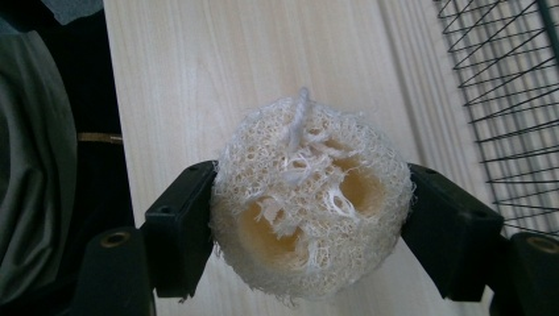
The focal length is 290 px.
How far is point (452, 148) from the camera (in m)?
0.193
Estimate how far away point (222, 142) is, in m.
0.208
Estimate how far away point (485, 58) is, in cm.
19.6
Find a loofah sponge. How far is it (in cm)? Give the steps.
Pixel: (311, 196)
Endpoints: (261, 290), (351, 114)
Size in pixels = √((351 − 261)² + (290 − 114)²) = 198 px
Actual size ≈ 5.4 cm
Distance from the camera = focal length × actual size ÷ size in pixels = 290 × 5.4 ÷ 198 = 7.9 cm
